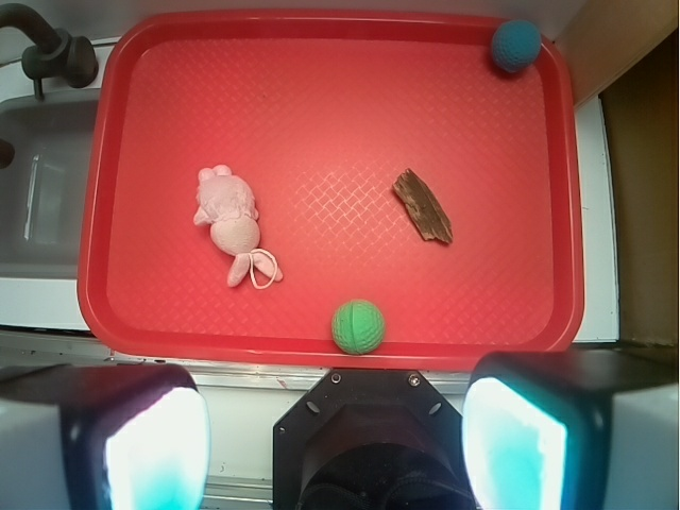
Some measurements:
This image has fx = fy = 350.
the depth at the point at (38, 238)? In cm, please. Roughly is fine.
Answer:
33 cm.
Looking at this photo, what's the depth of the pink bunny @ (230, 218)? In cm, please. Roughly is fine.
Answer:
30 cm.
What's the depth to the red tray @ (319, 117)? In cm, please. Roughly is fine.
Answer:
33 cm.
How far is the point at (364, 75) from where the picture was taken? In cm, please. Roughly is fine.
Answer:
33 cm.
What is the distance between the camera and the blue ball @ (516, 45)? In cm, please. Roughly is fine.
Answer:
30 cm.
If you stretched a string from the blue ball @ (516, 45) straight to the pink bunny @ (230, 218), how long would it be? In cm, please. Roughly is fine.
Answer:
30 cm.
The mint-green ball @ (358, 325): more than 70 cm from the lens or not? Answer yes or no.
Answer:
No.
What's the straight distance from the red tray @ (319, 117) over to the mint-green ball @ (358, 325)? In cm, please. Roughly is fine.
Answer:
20 cm.
